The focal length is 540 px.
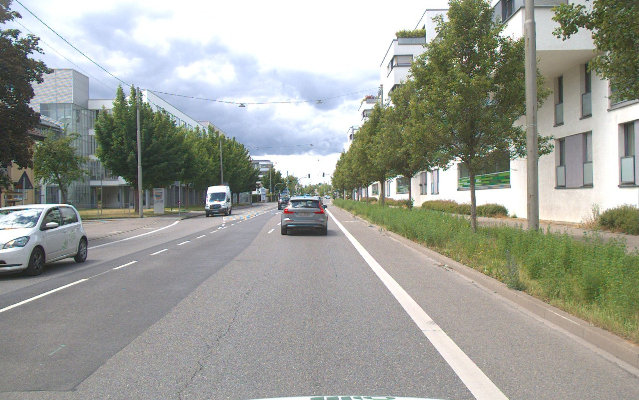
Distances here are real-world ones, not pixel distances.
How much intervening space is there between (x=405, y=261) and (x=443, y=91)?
550 centimetres

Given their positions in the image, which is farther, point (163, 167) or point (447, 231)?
point (163, 167)

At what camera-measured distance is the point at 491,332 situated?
20.0 feet

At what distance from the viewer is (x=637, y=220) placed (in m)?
17.3

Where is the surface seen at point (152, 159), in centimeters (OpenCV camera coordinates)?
(-1488, -307, 4653)

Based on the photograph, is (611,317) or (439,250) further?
(439,250)

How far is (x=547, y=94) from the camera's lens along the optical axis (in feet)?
47.7

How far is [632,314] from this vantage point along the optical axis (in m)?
5.95

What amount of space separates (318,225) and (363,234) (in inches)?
114

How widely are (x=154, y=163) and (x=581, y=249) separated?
43.5 m

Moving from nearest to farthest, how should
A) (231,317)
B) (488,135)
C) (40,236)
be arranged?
(231,317) < (40,236) < (488,135)

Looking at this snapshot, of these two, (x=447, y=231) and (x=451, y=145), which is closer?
(x=447, y=231)

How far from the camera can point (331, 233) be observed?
22.4 meters

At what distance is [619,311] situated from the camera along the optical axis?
5.87 metres

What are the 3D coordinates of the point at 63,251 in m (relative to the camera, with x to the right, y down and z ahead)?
(-6.13, 1.21, 12.57)

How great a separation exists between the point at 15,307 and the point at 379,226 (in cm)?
1884

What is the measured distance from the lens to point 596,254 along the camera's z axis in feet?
27.1

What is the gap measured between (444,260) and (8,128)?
16.5 metres

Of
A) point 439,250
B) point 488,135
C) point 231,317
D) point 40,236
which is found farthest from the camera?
point 488,135

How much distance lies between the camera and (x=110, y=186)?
262 ft

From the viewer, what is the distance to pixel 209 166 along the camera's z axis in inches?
2693

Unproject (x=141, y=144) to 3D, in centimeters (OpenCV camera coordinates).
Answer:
(-1577, -432, 4633)

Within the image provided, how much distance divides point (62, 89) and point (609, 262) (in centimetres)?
7918
